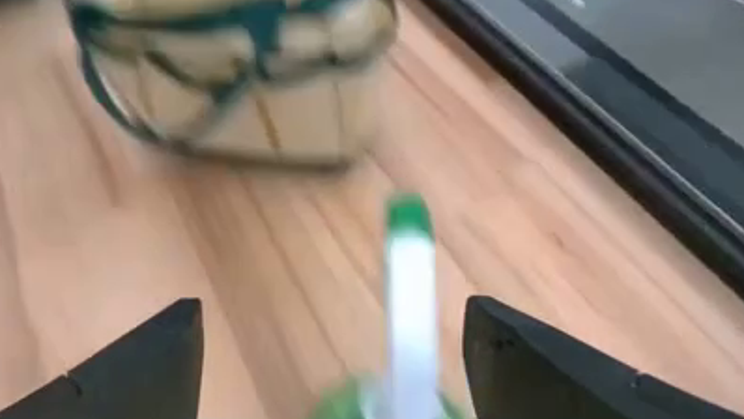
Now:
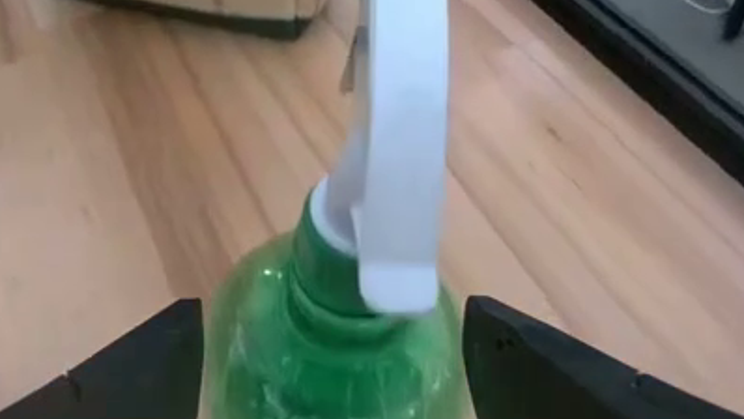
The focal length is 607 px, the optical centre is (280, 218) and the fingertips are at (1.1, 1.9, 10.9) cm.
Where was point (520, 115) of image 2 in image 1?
[535, 230]
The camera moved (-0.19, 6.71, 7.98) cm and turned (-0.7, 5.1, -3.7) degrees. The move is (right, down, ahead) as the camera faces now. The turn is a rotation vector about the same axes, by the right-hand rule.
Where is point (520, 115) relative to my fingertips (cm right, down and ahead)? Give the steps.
Match in image 1: (535, 230)
Lens distortion: small
With the camera's turn undone = (535, 230) rotated by (0.7, -5.1, 3.7) degrees = (473, 237)
Disparity in y = 237 - 115 = 122 px
Pixels from centre = 237 - 218 = 19 px
Depth = (focal length × move down - pixels from centre × move ahead) / disparity = (607 × 6.71 - 19 × 7.98) / 122 = (4072.97 - 151.62) / 122 = 3921.35 / 122 = 32.1 cm
Right of the camera = (x - centre x) × depth / focal length = (520 - 280) × 32.1 / 607 = 12.7 cm
Down from the camera = (y - centre y) × depth / focal length = (115 - 218) × 32.1 / 607 = -5.4 cm
Offset = (right, down, depth) - fingertips = (12.7, -5.4, 32.1) - (1.1, 1.9, 10.9) = (11.6, -7.3, 21.2) cm
Would the fingertips close on that exact spot? no
